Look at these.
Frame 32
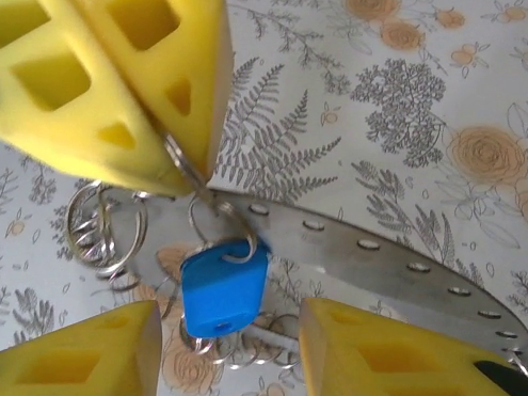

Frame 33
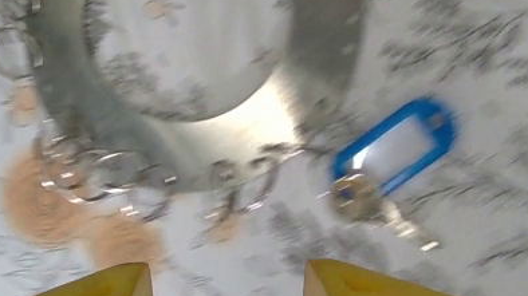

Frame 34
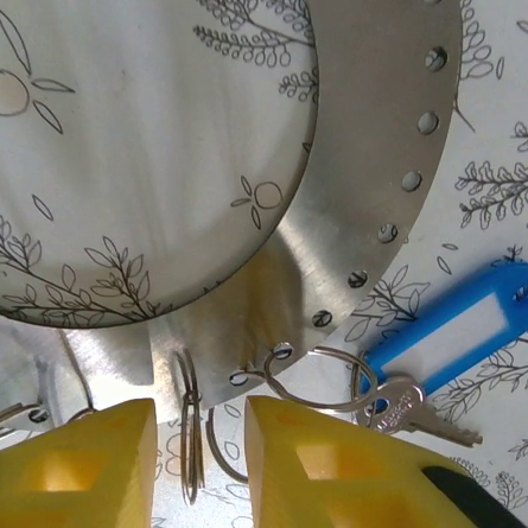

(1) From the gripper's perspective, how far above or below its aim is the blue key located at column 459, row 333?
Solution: 0.7 centimetres up
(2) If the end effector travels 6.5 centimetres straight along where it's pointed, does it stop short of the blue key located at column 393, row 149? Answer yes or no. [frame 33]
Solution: yes
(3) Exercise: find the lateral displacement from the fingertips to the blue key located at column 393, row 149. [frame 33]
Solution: 6.1 centimetres to the right
